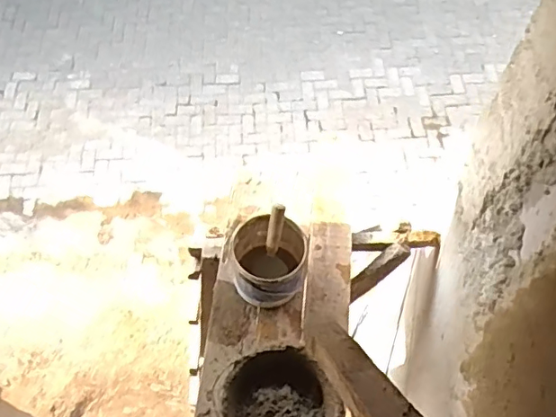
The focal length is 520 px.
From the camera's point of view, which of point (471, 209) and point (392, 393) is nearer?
point (392, 393)

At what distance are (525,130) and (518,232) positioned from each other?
19.9 cm

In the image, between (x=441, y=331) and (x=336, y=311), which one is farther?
(x=441, y=331)

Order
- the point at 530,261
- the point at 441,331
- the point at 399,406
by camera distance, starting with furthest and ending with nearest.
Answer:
the point at 441,331, the point at 530,261, the point at 399,406

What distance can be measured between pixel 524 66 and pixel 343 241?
63.4cm

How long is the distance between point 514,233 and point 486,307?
0.196 metres

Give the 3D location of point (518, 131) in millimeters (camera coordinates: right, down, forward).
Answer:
(476, -152, 1030)

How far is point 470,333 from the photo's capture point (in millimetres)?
1221

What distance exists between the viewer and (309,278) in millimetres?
1380

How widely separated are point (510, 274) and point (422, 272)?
0.629 m

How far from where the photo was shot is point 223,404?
1084mm

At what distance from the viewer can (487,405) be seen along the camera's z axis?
110.6 cm

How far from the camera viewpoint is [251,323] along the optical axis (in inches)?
52.19

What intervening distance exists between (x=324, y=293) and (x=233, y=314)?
24.0 centimetres

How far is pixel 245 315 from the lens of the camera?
1.333 m

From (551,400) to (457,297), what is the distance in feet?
1.623

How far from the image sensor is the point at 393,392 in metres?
0.627

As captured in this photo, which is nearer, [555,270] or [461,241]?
[555,270]

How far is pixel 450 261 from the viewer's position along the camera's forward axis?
4.606 feet

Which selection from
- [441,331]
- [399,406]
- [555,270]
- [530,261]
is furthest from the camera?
[441,331]

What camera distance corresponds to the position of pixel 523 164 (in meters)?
1.005

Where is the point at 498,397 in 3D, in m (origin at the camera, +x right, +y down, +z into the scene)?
(0.442, 0.379, 1.041)

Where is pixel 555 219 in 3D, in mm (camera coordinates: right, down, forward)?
(483, 20, 907)
